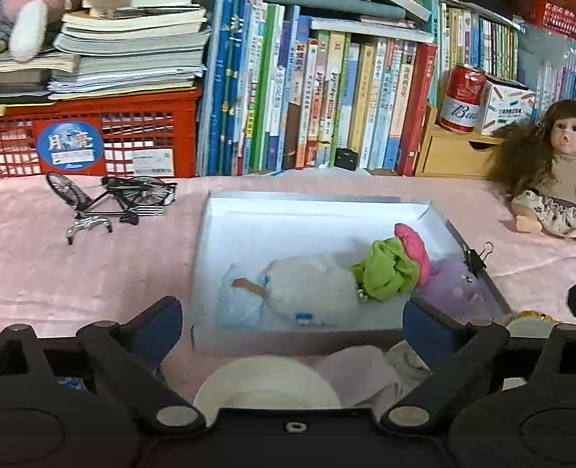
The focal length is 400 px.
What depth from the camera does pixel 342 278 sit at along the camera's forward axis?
1.168ft

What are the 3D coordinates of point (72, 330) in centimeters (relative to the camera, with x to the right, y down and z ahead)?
(-19.6, 9.0, 31.6)

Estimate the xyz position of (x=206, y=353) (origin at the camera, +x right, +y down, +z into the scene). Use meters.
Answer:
(-0.068, 0.100, 0.317)

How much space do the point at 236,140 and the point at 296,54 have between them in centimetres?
15.6

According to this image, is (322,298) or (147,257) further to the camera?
(147,257)

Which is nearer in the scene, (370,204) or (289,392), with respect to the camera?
(289,392)

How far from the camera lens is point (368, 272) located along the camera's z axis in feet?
1.166

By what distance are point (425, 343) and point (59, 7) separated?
1.777ft

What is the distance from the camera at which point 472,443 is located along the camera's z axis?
5.1cm

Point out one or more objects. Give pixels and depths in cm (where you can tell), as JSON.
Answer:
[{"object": "model bicycle", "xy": [113, 198], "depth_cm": 48.8}, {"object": "doll", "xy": [563, 185], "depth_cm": 53.1}, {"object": "pale hat", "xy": [266, 384], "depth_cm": 21.7}, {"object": "red crate", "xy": [81, 137], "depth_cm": 49.6}, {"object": "shallow white box", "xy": [213, 212]}, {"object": "can", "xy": [460, 98], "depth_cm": 58.8}]

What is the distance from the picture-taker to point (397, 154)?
2.208 feet

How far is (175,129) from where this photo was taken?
51.5 centimetres

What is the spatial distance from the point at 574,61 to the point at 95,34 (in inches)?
34.54

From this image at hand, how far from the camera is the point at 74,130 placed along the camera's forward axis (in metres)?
0.487

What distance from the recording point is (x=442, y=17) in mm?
568

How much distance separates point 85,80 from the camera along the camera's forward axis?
1.444ft

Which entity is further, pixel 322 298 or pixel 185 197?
pixel 185 197

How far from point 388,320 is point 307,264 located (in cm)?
9.5
